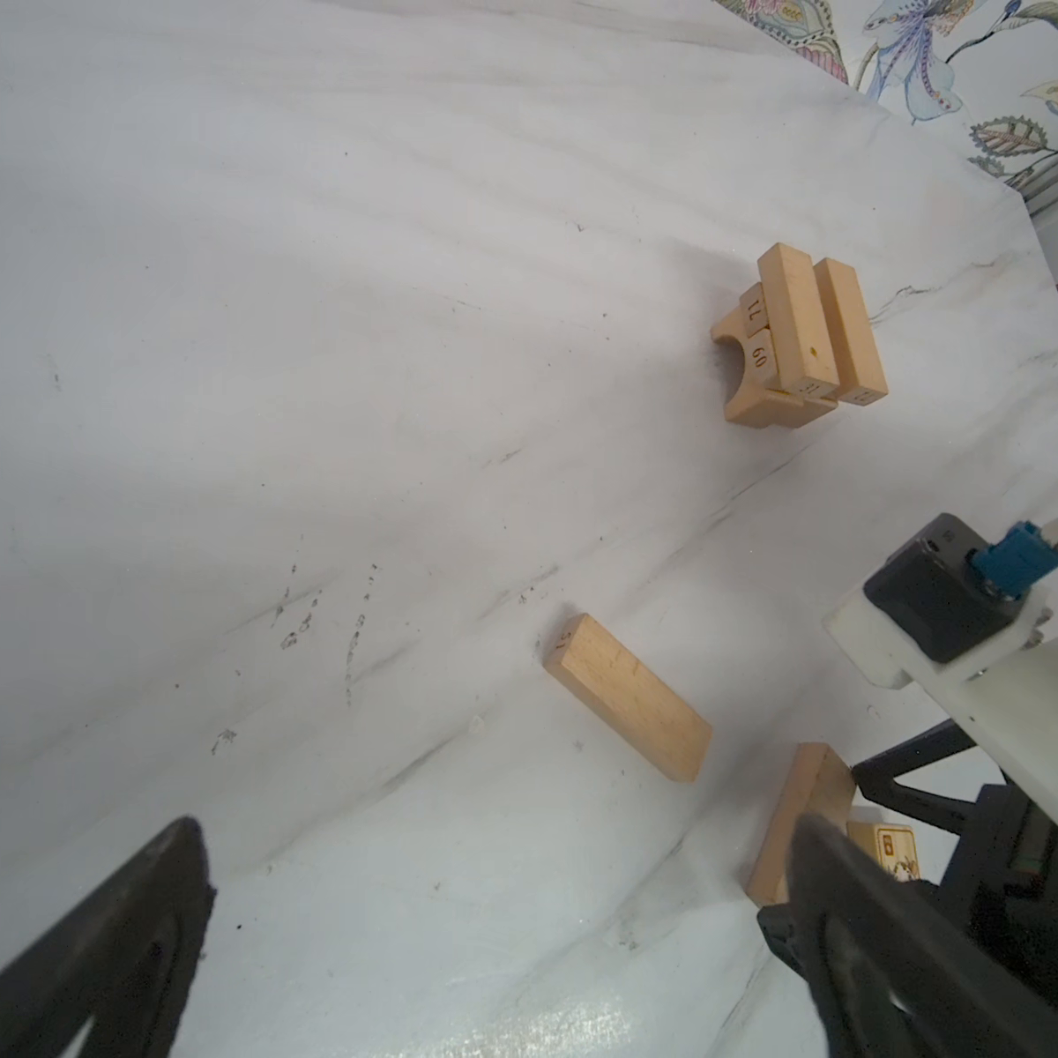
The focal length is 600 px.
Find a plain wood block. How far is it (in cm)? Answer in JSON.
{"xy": [835, 277], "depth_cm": 32.4}
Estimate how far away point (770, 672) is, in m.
0.300
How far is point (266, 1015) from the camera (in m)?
0.175
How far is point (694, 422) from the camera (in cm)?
33.0
